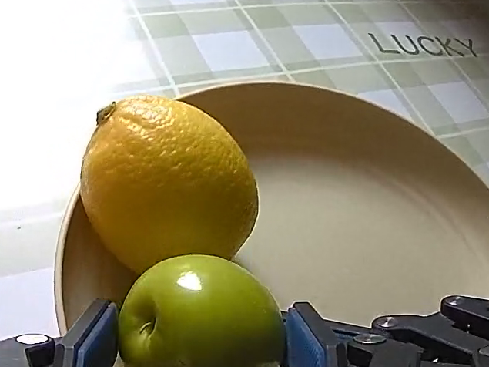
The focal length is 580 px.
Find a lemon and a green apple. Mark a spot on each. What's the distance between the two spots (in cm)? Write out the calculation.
Lemon: at (169, 183), depth ~ 17.9 cm
Green apple: at (199, 330), depth ~ 13.9 cm
Difference across the image ~ 3.7 cm
Depth difference = 17.9 - 13.9 = 4.0 cm
Straight-line distance = sqrt(difference across the image**2 + depth difference**2) = sqrt(3.7**2 + 4.0**2) = 5.4 cm
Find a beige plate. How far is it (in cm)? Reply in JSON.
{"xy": [374, 222], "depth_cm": 24.3}
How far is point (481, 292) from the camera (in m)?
0.222
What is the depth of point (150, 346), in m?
0.143
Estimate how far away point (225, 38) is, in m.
0.315
